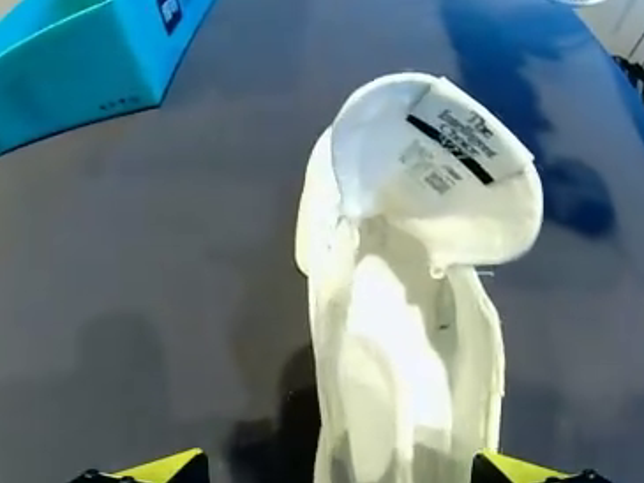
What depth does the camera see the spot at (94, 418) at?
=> Maybe 21.2 centimeters.
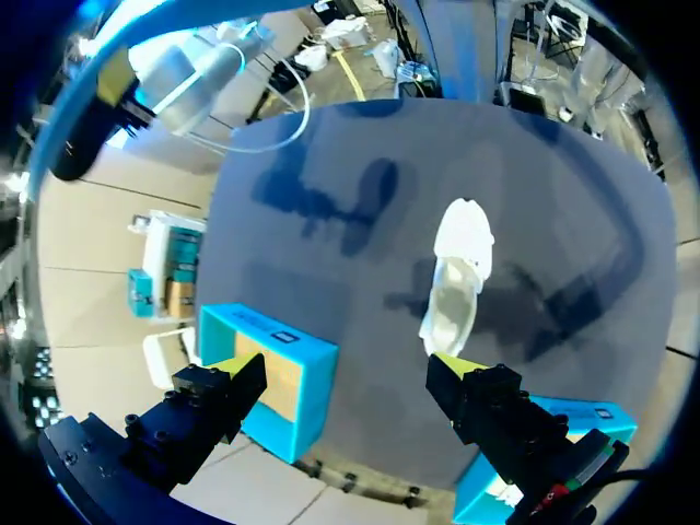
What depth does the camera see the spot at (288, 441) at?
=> Maybe 46.6 centimeters.
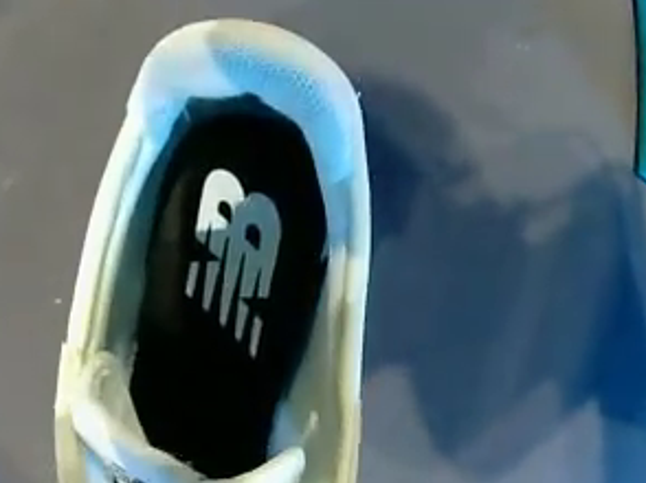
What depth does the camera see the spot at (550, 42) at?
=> Maybe 22.0 centimeters.
